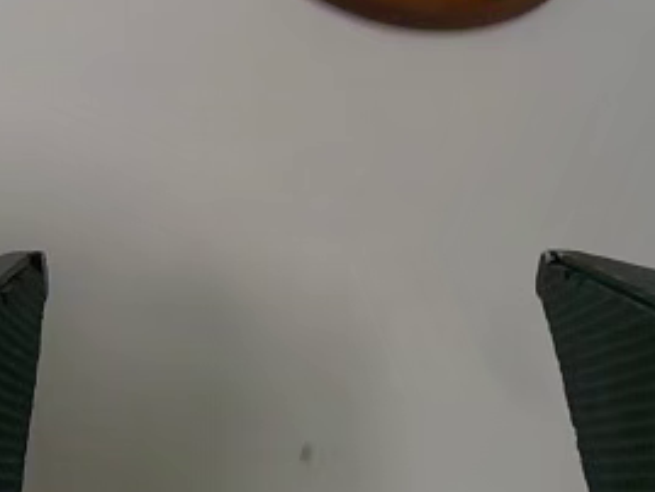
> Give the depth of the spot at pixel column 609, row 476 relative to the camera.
9.3 centimeters.
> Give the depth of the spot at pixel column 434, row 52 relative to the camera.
27.1 centimeters.
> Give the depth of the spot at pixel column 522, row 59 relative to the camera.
27.5 centimeters.
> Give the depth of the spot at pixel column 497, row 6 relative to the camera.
27.3 centimeters.
